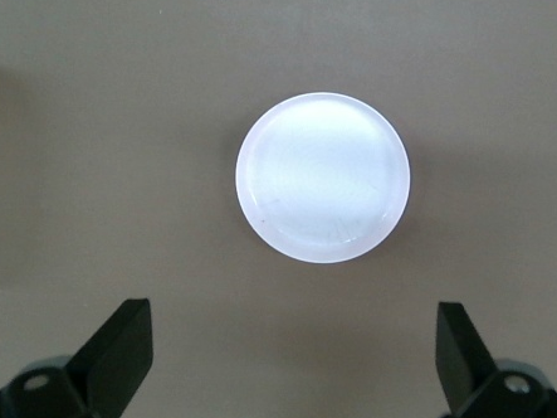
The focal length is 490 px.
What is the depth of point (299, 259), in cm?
55.1
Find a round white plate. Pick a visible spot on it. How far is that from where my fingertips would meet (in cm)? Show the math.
Where the fingertips would meet: at (299, 314), depth ≈ 16.4 cm
Round white plate: at (323, 163), depth ≈ 52.6 cm
Forward = object depth - fingertip depth = 52.6 - 16.4 = 36.2 cm
Right of the fingertips ≈ 0.3 cm
Down from the fingertips ≈ -3.1 cm
Distance = sqrt(forward^2 + right^2 + down^2) = sqrt(36.2^2 + 0.3^2 + (-3.1)^2) = 36.3 cm
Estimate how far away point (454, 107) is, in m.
0.521
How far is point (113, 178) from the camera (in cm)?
54.7
